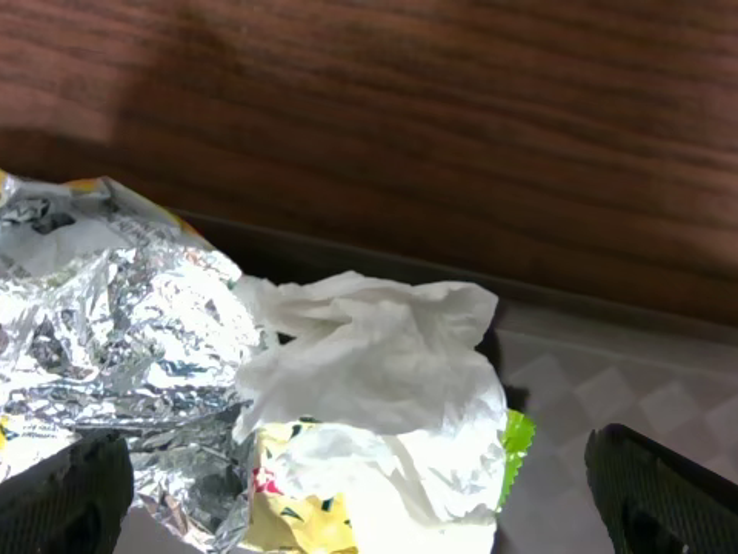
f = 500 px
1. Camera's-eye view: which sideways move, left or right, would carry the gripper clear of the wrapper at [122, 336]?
right
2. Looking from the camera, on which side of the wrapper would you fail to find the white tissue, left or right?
left
